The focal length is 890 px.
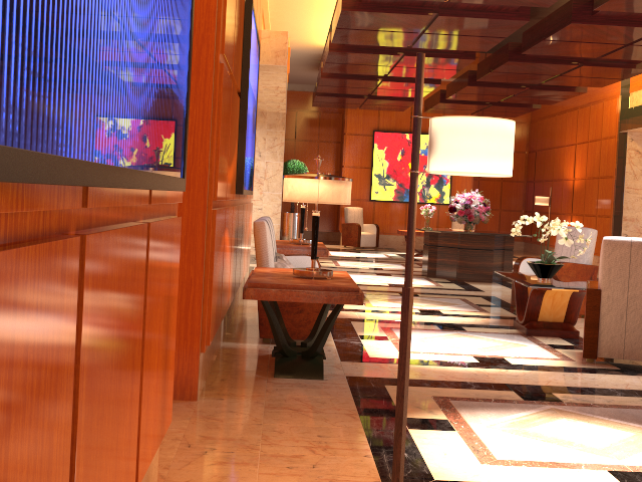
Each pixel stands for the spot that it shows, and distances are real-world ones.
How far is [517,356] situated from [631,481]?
3028 mm

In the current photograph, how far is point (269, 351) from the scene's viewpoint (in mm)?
6466

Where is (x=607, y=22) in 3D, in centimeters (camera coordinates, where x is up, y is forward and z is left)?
(250, 1021, -328)

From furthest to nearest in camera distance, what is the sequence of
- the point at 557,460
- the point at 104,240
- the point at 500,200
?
the point at 500,200 > the point at 557,460 > the point at 104,240

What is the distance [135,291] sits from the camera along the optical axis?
2.28 metres

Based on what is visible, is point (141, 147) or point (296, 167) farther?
point (296, 167)

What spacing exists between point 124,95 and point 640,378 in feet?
17.7

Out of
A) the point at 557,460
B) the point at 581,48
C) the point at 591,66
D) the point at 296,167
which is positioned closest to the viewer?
the point at 557,460

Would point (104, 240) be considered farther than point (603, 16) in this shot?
No

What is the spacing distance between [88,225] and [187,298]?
3.05 m

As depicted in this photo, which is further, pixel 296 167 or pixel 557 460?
pixel 296 167

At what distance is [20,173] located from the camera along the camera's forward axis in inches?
40.7

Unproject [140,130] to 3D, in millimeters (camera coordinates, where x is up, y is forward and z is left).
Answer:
(240, 1908, 389)

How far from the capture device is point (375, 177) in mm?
21809

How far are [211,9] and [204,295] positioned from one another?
1.54 m

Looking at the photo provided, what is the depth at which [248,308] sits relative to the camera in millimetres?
8843

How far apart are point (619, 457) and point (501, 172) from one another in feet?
6.10

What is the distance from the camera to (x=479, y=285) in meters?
12.9

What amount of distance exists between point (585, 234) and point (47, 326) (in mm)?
8848

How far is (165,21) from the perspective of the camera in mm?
2178

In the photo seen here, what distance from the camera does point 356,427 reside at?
447 cm

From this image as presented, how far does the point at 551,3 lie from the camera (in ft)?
30.4

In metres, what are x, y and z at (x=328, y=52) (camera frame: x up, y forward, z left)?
(2.77, 13.04, -0.11)
